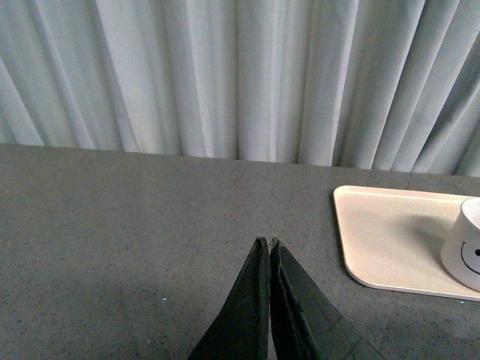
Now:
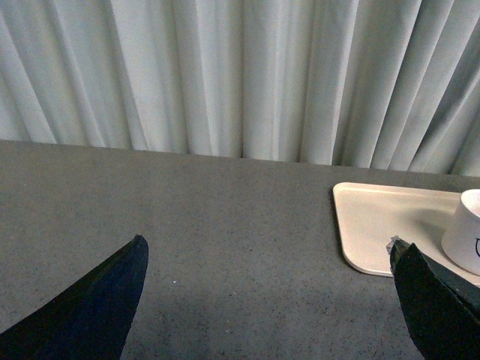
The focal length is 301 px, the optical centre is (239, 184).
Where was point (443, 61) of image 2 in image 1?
[450, 56]
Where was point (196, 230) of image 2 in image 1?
[188, 240]
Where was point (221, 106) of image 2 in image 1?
[215, 106]
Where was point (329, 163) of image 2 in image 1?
[329, 165]
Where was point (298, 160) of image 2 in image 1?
[296, 162]
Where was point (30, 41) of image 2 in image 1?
[10, 38]
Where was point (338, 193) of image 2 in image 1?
[339, 198]
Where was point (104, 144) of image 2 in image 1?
[93, 146]
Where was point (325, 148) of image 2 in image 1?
[324, 148]
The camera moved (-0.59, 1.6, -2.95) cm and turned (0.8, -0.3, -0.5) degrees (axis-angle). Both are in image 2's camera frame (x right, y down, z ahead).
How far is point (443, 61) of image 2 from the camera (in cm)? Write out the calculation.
Match in image 1: (450, 56)
Lens distortion: small
Without the rotation = (450, 56) rotated by (-0.8, 0.3, 0.5) degrees = (452, 62)
Parallax in x = 452 − 443 = 9 px, too small to triangulate
Depth ≈ 49.9 cm
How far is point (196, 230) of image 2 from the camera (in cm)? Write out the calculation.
Match in image 1: (188, 240)
Lens distortion: small
Without the rotation = (188, 240) rotated by (-0.8, 0.3, 0.5) degrees = (189, 244)
Parallax in y = 244 − 230 = 14 px
Pixels from centre = 244 − 184 = 60 px
Depth = (focal length × move down − pixels from centre × move ahead) / parallax = (301 × 1.6 − 60 × (-2.95)) / 14 = (481.6 − (-177)) / 14 = 658.6 / 14 = 47.0 cm
